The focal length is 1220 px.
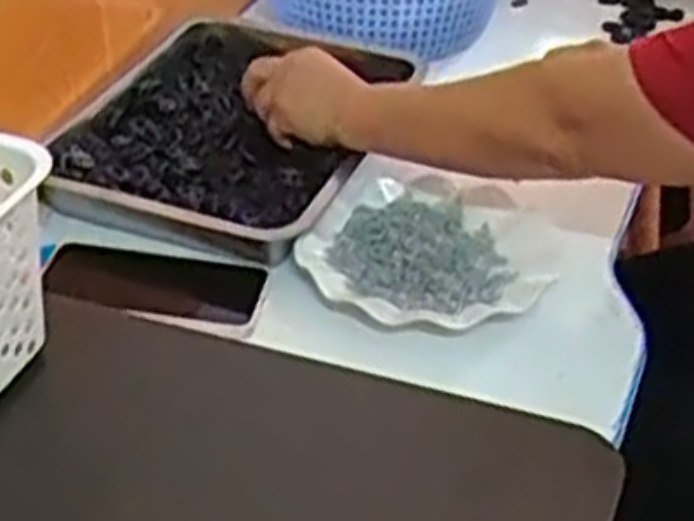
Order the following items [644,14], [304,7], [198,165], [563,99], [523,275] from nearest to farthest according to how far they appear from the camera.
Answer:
[563,99], [523,275], [198,165], [304,7], [644,14]

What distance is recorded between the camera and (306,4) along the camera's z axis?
1.18 meters

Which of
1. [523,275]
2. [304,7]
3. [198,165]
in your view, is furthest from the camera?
[304,7]

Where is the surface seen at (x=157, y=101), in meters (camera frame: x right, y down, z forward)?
(-0.165, -0.138, 1.064)

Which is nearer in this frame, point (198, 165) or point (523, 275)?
point (523, 275)

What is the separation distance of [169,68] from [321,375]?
548 millimetres

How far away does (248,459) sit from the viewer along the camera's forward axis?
68.8 cm

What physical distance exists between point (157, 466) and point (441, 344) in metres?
0.23

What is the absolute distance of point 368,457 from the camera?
66.7cm

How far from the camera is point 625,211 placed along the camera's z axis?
91.9 centimetres

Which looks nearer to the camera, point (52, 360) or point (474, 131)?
point (52, 360)

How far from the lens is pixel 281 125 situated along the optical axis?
982 millimetres

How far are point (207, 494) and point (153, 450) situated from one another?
40 mm

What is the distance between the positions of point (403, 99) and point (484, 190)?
3.96 inches

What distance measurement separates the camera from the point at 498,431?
2.077ft

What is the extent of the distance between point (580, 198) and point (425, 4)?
0.32 metres

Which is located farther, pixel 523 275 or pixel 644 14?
pixel 644 14

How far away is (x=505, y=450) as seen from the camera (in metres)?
0.64

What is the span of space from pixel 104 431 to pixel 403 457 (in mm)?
171

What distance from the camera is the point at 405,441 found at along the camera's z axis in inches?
25.81

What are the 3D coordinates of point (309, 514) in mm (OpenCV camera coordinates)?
(-21, 144, 689)

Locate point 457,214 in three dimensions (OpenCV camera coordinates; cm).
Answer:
(8.6, -3.6, 96.4)

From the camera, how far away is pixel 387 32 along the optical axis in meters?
1.19
